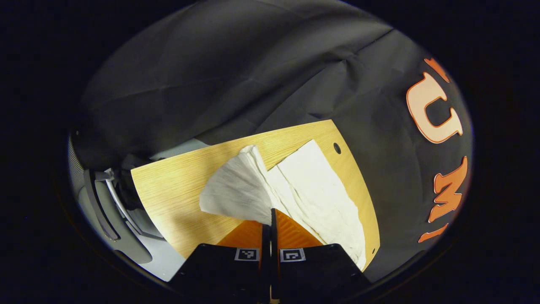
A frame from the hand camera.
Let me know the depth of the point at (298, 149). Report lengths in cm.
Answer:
38.3 cm
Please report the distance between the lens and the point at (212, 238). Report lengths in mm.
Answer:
165 mm
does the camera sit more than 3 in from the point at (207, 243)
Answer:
Yes
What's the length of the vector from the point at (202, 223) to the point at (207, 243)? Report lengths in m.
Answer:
0.040 m
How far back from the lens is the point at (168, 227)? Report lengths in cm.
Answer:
13.3 cm
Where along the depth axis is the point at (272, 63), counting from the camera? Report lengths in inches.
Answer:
16.7 in
